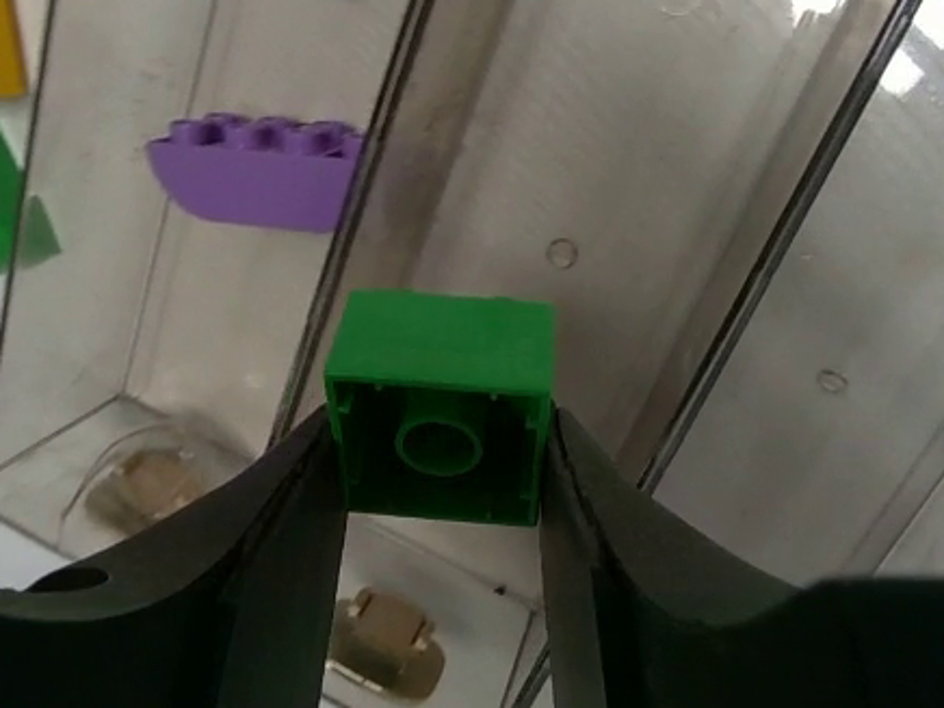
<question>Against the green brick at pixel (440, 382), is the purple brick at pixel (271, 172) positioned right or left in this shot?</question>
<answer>left</answer>
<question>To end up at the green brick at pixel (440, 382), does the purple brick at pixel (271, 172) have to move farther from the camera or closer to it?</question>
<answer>closer</answer>
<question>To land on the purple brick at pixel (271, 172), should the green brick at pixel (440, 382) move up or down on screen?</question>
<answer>up</answer>
